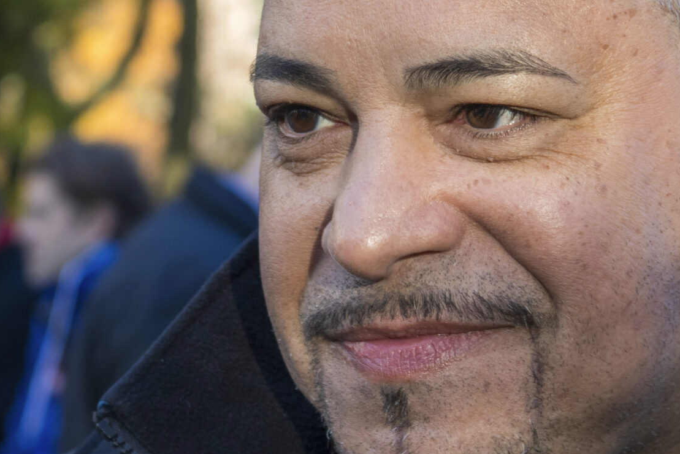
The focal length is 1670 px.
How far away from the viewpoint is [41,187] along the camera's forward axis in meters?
6.07

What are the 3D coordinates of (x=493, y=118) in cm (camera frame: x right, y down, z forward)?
(15, -10, 160)

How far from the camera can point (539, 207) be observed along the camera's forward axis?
62.4 inches

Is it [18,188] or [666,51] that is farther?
[18,188]

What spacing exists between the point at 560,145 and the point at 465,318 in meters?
0.19

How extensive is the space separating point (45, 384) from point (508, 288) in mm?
4019

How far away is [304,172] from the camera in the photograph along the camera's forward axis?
1.72 meters

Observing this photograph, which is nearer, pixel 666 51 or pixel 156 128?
pixel 666 51

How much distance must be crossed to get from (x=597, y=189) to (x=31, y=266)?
4698 millimetres

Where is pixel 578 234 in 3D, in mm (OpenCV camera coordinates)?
(226, 7, 1586)

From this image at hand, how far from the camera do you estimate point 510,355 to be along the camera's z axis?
1602 mm

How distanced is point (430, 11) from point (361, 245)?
231 millimetres

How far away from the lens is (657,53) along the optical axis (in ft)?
5.36

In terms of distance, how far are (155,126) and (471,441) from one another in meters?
29.2

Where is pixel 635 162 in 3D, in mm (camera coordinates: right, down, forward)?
(286, -63, 1619)

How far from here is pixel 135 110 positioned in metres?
31.0

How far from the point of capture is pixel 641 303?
163 cm

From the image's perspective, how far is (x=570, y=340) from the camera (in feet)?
5.26

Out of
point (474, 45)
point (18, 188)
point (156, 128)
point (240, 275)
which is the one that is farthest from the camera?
point (156, 128)

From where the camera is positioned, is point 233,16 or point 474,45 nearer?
point 474,45

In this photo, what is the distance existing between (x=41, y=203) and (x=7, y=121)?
6707mm

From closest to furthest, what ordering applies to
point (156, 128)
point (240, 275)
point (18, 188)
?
point (240, 275) → point (18, 188) → point (156, 128)

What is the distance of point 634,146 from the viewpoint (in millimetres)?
1618
